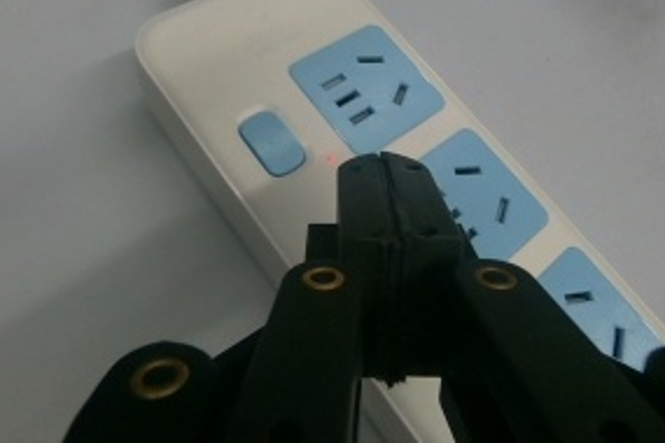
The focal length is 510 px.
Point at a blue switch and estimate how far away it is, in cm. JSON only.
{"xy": [269, 141], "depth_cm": 13.0}
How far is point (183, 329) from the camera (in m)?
0.13
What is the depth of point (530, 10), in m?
0.21
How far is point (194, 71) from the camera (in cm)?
13.5
